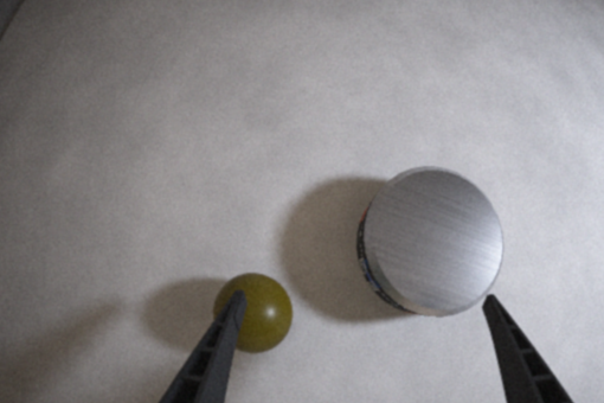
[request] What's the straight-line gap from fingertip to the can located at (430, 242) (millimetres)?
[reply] 55mm
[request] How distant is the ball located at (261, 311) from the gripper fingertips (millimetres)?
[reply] 51mm
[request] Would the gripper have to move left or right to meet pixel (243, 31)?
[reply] Left
